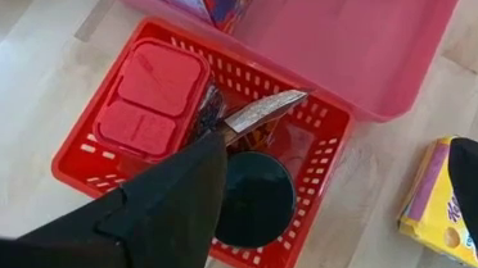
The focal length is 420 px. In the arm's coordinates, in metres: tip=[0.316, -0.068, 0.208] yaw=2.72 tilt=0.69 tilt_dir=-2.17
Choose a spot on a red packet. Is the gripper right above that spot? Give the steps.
Red packet: pixel (150, 96)
Where the gripper would land: (297, 184)
Gap right in the picture ≈ -0.075 m
Gap up in the picture ≈ 0.048 m
Picture right, in the arm's axes = (cos(yaw), sin(yaw)) = (cos(2.72), sin(2.72)) = (-0.912, 0.409)
Picture up, in the arm's axes = (-sin(yaw), cos(yaw)) = (-0.409, -0.912)
Move = gap right · picture right + gap up · picture up = -0.075 · (-0.912, 0.409) + 0.048 · (-0.409, -0.912) = (0.049, -0.074) m
Target = tip + move = (0.316, -0.068) + (0.049, -0.074) = (0.365, -0.142) m
Length of the move = √(0.049² + (-0.074)²) = 0.089 m
Lined up (within 0.02 m)? 0.089 ≥ 0.02, so no
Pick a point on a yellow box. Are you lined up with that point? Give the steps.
Yellow box: pixel (438, 212)
Where the gripper would land: (297, 184)
Gap right in the picture ≈ 0.100 m
Gap up in the picture ≈ -0.011 m
Picture right, in the arm's axes = (cos(yaw), sin(yaw)) = (cos(2.72), sin(2.72)) = (-0.912, 0.409)
Picture up, in the arm's axes = (-sin(yaw), cos(yaw)) = (-0.409, -0.912)
Move = gap right · picture right + gap up · picture up = 0.100 · (-0.912, 0.409) + (-0.011) · (-0.409, -0.912) = (-0.087, 0.051) m
Target = tip + move = (0.316, -0.068) + (-0.087, 0.051) = (0.229, -0.017) m
Length of the move = √((-0.087)² + 0.051²) = 0.101 m
Lined up (within 0.02 m)? 0.101 ≥ 0.02, so no
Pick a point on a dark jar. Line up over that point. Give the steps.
Dark jar: pixel (253, 199)
Where the gripper would land: (297, 184)
Gap right in the picture ≈ -0.019 m
Gap up in the picture ≈ -0.007 m
Picture right, in the arm's axes = (cos(yaw), sin(yaw)) = (cos(2.72), sin(2.72)) = (-0.912, 0.409)
Picture up, in the arm's axes = (-sin(yaw), cos(yaw)) = (-0.409, -0.912)
Move = gap right · picture right + gap up · picture up = -0.019 · (-0.912, 0.409) + (-0.007) · (-0.409, -0.912) = (0.020, -0.001) m
Target = tip + move = (0.316, -0.068) + (0.020, -0.001) = (0.336, -0.069) m
Length of the move = √(0.020² + (-0.001)²) = 0.02002 m
Lined up already (within 0.02 m)? 0.02002 ≥ 0.02, so no
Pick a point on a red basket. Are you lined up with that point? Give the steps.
Red basket: pixel (330, 121)
Where the gripper would land: (297, 184)
Gap right in the picture ≈ 0.032 m
Gap up in the picture ≈ 0.047 m
Picture right, in the arm's axes = (cos(yaw), sin(yaw)) = (cos(2.72), sin(2.72)) = (-0.912, 0.409)
Picture up, in the arm's axes = (-sin(yaw), cos(yaw)) = (-0.409, -0.912)
Move = gap right · picture right + gap up · picture up = 0.032 · (-0.912, 0.409) + 0.047 · (-0.409, -0.912) = (-0.048, -0.030) m
Target = tip + move = (0.316, -0.068) + (-0.048, -0.030) = (0.268, -0.098) m
Length of the move = √((-0.048)² + (-0.030)²) = 0.057 m
Lined up (within 0.02 m)? 0.057 ≥ 0.02, so no
